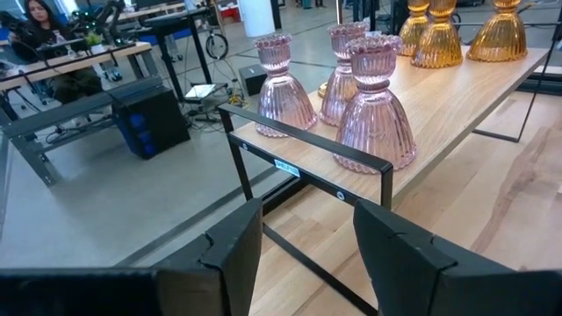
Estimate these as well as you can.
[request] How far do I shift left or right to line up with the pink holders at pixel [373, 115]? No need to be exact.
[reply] 6 cm to the right
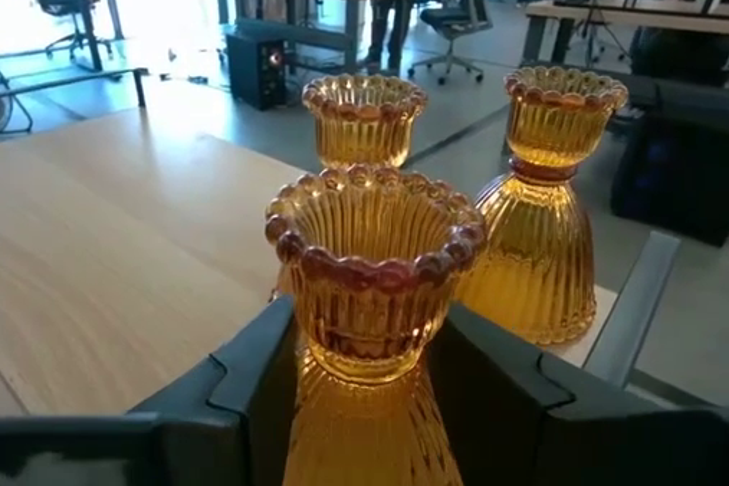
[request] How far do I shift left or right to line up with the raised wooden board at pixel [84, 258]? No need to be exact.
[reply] 13 cm to the left
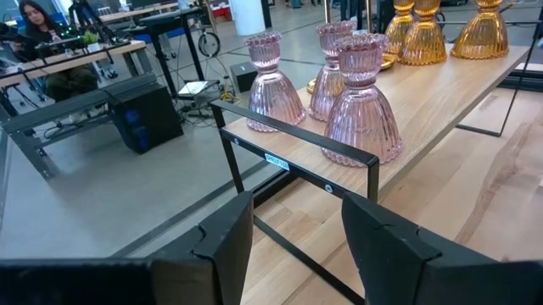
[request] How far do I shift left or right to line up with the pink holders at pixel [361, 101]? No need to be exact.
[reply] 6 cm to the right
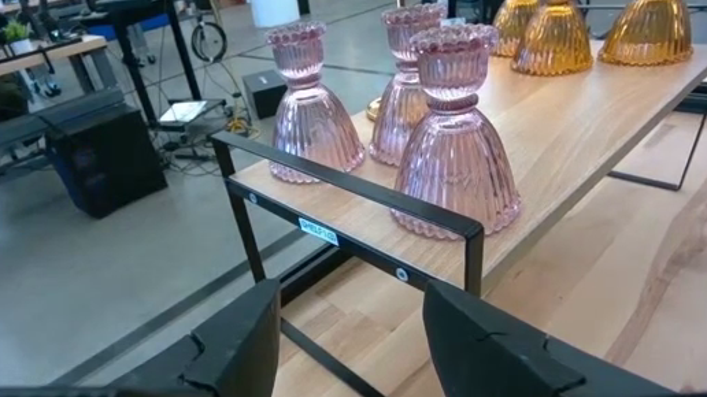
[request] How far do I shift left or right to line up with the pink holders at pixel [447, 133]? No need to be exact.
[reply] 6 cm to the right
